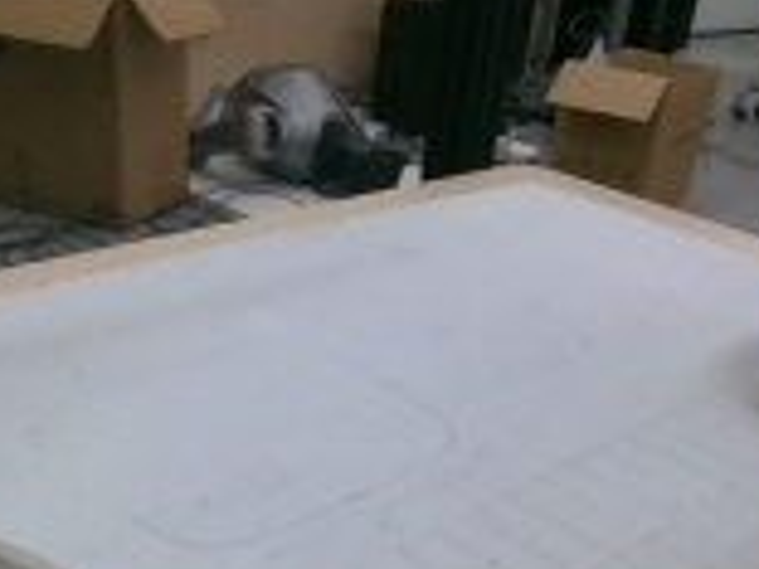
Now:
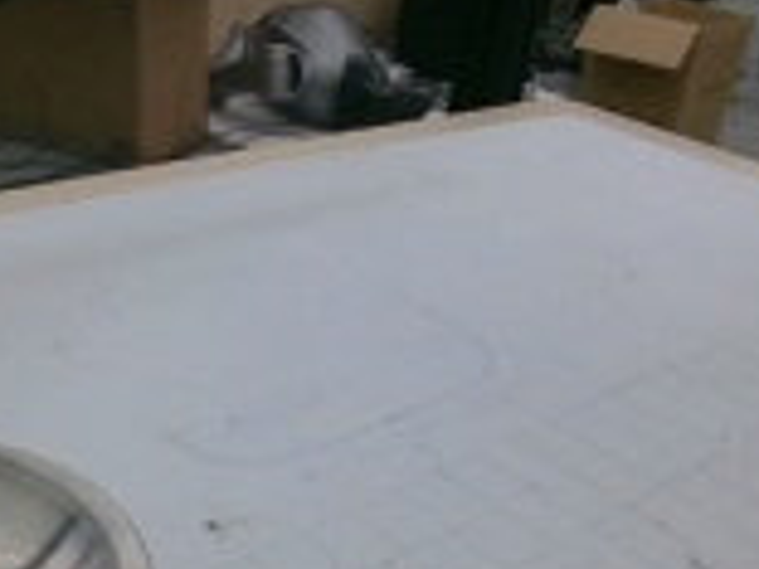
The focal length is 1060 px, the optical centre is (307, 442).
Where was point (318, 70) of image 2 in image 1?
[296, 129]
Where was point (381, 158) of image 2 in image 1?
[349, 231]
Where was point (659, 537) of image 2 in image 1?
out of view
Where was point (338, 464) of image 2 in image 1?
[302, 544]
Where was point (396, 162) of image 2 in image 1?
[363, 236]
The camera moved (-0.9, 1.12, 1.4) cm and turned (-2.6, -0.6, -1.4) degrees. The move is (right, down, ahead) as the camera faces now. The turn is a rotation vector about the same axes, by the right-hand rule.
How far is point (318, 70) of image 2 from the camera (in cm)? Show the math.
Same point in image 1: (296, 129)
Lens distortion: small
With the camera's turn undone = (296, 129) rotated by (2.6, 0.6, 1.4) degrees = (315, 76)
Shift in y = 76 - 70 = 6 px, too small to triangulate
Estimated depth ≈ 255.9 cm
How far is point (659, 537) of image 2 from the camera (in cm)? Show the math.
Same point in image 1: out of view, so can't triangulate
Estimated depth ≈ 33.2 cm
